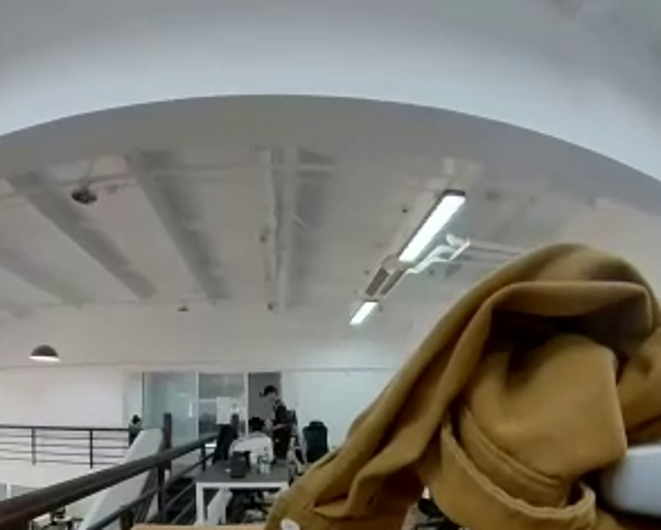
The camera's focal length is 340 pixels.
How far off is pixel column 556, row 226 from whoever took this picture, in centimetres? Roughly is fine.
approx. 375 cm

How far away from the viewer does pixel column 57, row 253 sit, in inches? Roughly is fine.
approx. 168 in

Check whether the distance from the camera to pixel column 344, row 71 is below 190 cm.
yes

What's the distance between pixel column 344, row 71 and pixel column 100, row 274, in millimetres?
approx. 5519 mm

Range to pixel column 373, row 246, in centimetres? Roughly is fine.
approx. 479 cm

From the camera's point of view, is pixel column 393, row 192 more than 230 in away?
no

